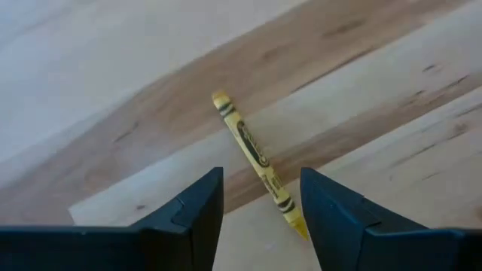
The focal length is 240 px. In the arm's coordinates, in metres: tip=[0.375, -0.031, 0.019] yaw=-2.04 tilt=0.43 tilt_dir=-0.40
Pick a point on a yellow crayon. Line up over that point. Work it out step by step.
Yellow crayon: pixel (233, 120)
Spot straight below the gripper: (262, 175)
Gap right in the picture ≈ -0.017 m
Gap up in the picture ≈ 0.031 m
Picture right, in the arm's axes = (cos(yaw), sin(yaw)) = (cos(-2.04), sin(-2.04)) = (-0.452, -0.892)
Picture up, in the arm's axes = (-sin(yaw), cos(yaw)) = (0.892, -0.452)
Move = gap right · picture right + gap up · picture up = -0.017 · (-0.452, -0.892) + 0.031 · (0.892, -0.452) = (0.035, 0.001) m
Target = tip + move = (0.375, -0.031) + (0.035, 0.001) = (0.410, -0.030) m
Length of the move = √(0.035² + 0.001²) = 0.035 m
Already lined up (within 0.02 m)? 0.035 ≥ 0.02, so no
